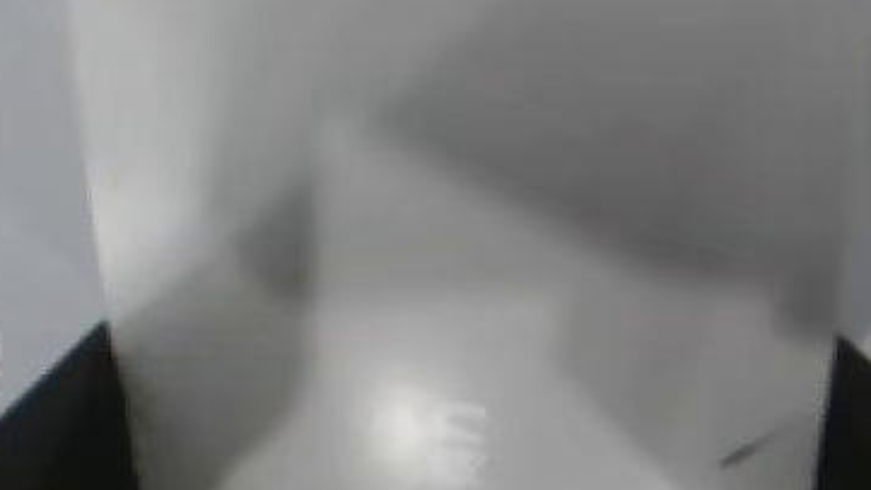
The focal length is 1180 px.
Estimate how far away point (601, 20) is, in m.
0.089
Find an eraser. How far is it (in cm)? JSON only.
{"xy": [469, 90], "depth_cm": 9.2}
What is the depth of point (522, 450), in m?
0.104
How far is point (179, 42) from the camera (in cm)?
9.3
